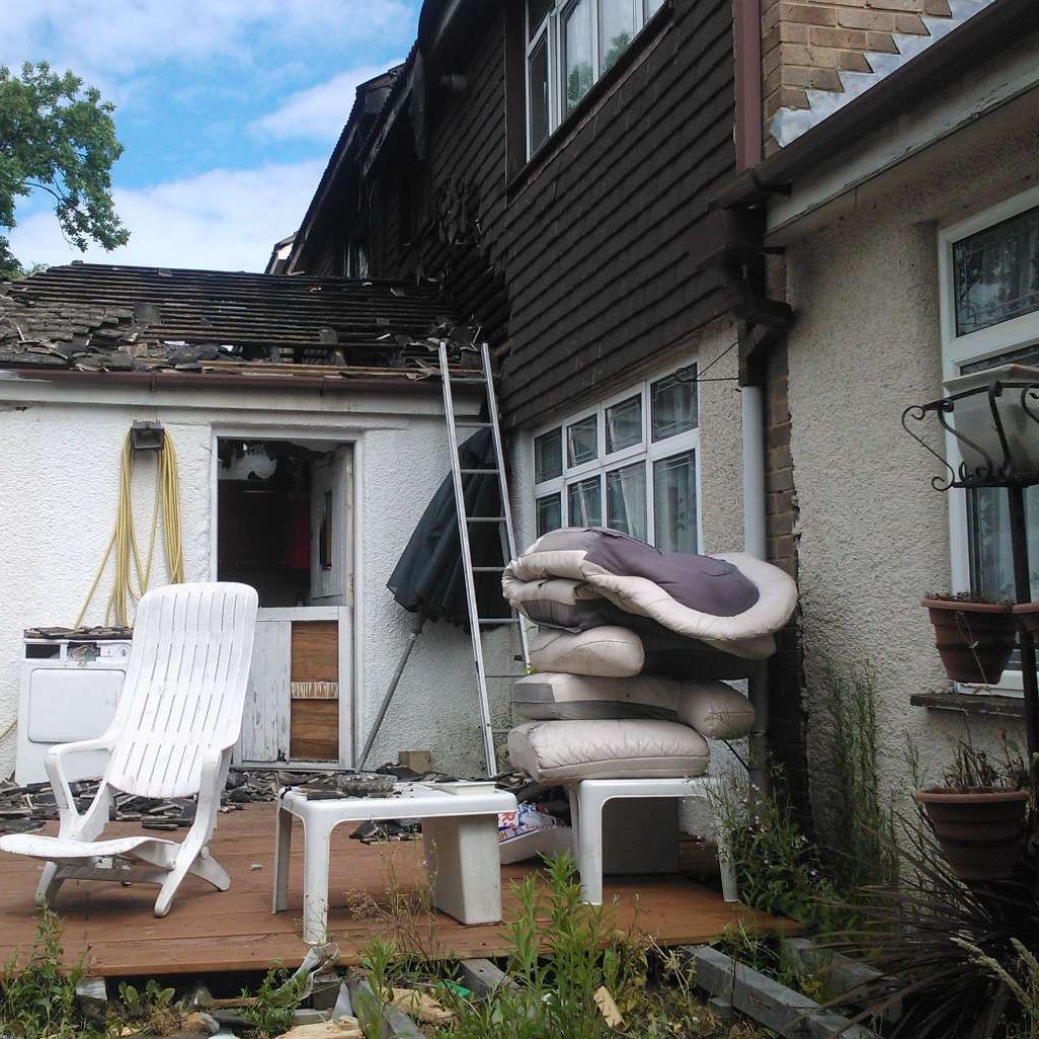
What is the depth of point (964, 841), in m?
2.908
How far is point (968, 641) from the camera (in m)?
3.150
